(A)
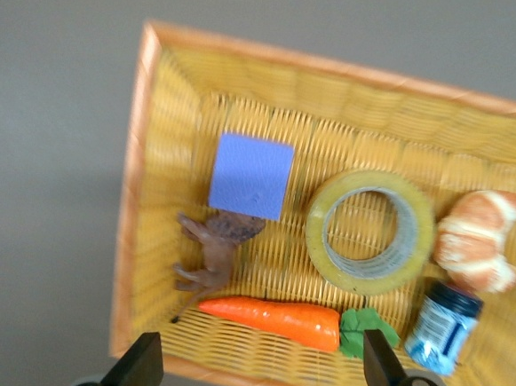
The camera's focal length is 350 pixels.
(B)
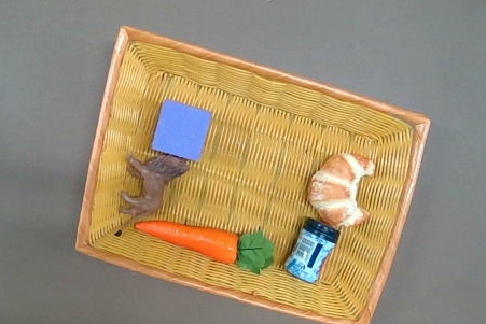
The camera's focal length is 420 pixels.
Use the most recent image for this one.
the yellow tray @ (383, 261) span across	395 millimetres.
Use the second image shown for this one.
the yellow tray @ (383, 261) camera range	530 millimetres.
